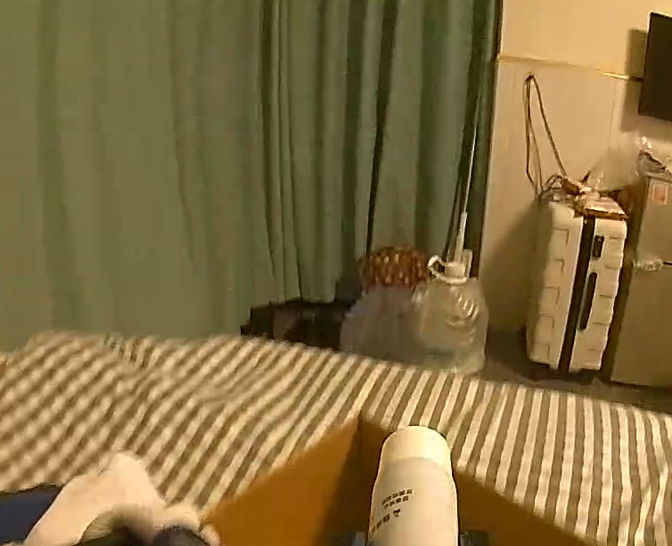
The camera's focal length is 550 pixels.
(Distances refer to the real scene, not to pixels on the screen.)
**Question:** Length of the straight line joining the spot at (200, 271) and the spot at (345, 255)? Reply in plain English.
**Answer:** Straight-line distance, the spot at (200, 271) to the spot at (345, 255): 0.80 metres.

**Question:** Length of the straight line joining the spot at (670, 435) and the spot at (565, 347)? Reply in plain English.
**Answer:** Straight-line distance, the spot at (670, 435) to the spot at (565, 347): 1.45 metres.

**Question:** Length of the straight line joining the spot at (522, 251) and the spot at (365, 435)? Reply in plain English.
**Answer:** Straight-line distance, the spot at (522, 251) to the spot at (365, 435): 1.94 metres.

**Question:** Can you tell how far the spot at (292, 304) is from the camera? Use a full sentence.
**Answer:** From the lens, the spot at (292, 304) is about 2.44 metres away.

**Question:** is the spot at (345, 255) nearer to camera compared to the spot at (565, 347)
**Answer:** no

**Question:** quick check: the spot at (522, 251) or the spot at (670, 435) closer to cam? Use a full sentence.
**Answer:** Out of the spot at (522, 251) and the spot at (670, 435), closest to the camera is the spot at (670, 435).

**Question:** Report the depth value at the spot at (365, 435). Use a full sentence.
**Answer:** The distance between the lens and the spot at (365, 435) is 0.39 metres.

